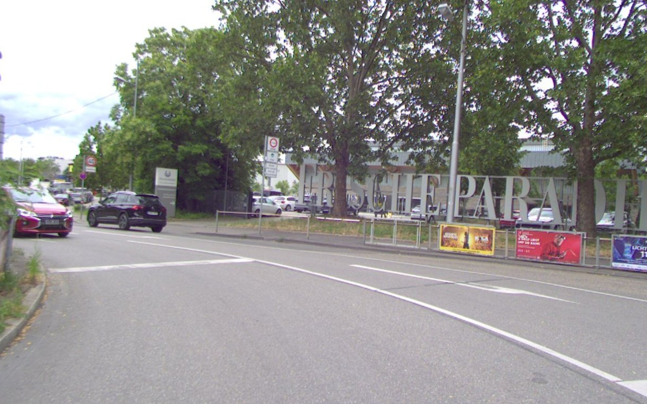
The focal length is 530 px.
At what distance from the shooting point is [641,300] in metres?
8.74

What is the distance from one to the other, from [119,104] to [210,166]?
7804 mm

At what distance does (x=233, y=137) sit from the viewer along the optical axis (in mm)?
24735

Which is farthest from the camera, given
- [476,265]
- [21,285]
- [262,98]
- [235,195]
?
[235,195]

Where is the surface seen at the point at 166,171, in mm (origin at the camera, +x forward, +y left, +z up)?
(33960, 10074, 1916)

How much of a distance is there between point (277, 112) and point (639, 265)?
679 inches

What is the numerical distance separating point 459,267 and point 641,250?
596cm

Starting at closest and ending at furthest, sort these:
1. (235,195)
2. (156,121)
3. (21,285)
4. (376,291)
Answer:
(21,285) → (376,291) → (156,121) → (235,195)

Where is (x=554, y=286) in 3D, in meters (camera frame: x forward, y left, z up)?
(9.87, -4.29, -1.51)

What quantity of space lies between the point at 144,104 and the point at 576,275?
3619 cm

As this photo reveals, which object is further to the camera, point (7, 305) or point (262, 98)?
point (262, 98)

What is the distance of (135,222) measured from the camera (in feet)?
71.5

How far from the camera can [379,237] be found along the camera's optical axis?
21836 millimetres

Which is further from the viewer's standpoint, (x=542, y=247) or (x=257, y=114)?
(x=257, y=114)

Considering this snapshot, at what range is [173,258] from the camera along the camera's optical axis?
11.5m

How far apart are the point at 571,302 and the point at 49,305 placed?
743cm

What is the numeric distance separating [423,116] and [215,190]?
1758cm

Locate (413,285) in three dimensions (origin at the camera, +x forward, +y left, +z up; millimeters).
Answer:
(9002, -1526, -1357)

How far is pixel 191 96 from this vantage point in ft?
115

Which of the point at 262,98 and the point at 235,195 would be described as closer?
the point at 262,98

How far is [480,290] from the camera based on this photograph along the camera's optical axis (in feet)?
28.9

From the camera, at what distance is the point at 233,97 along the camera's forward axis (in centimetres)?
2584

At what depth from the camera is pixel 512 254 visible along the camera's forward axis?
17014 millimetres
